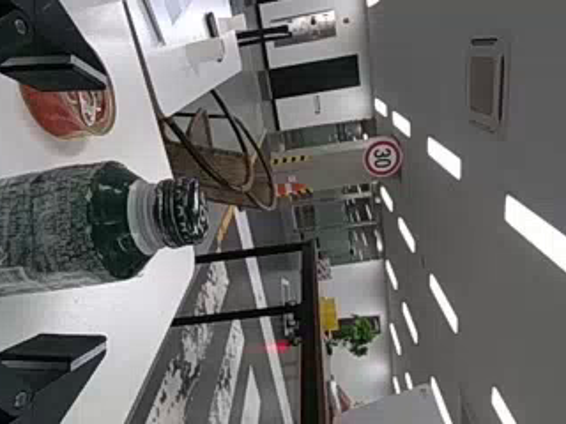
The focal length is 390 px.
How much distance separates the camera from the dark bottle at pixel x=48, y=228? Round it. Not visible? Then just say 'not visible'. 0.2 meters.
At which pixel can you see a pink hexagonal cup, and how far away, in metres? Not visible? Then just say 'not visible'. not visible
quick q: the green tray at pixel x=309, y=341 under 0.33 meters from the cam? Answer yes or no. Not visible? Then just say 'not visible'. not visible
